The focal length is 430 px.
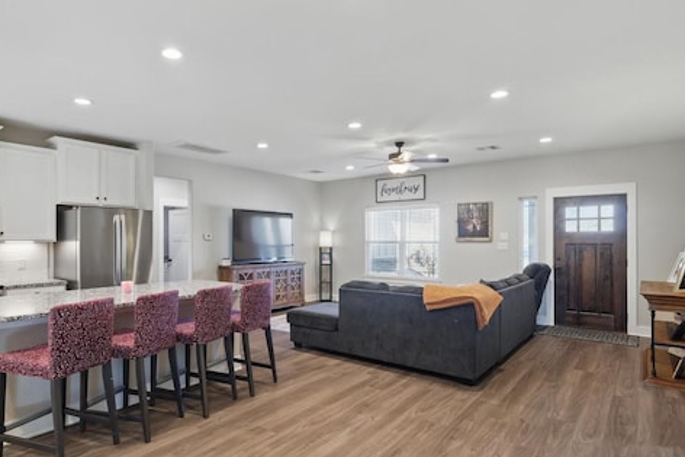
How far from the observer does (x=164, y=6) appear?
237cm

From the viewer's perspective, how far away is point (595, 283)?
6.70 metres

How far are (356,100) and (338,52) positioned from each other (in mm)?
1074

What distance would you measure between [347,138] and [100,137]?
10.5 feet

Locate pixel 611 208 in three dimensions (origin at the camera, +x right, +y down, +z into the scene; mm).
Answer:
(3835, -282, 6642)

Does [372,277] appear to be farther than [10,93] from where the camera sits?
Yes

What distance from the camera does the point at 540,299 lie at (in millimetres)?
6642

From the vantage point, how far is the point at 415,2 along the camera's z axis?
2479 mm

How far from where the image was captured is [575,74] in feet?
12.1

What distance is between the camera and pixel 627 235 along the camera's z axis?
6.48m

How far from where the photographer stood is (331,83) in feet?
12.0

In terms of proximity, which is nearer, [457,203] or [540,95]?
[540,95]

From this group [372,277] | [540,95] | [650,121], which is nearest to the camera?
[540,95]

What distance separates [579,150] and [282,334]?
510 centimetres

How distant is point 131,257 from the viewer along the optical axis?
16.5 ft

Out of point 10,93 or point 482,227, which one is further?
point 482,227

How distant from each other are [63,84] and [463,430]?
13.9ft

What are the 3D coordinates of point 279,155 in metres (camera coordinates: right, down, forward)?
(-1.01, -1.13, 6.61)

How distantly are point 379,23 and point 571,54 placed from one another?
4.93 ft

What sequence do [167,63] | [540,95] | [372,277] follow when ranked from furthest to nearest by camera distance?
1. [372,277]
2. [540,95]
3. [167,63]

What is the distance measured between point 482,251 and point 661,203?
2425 millimetres

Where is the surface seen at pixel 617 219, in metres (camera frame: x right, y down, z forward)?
(3.89, -0.11, 6.60)

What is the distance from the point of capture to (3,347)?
8.43ft
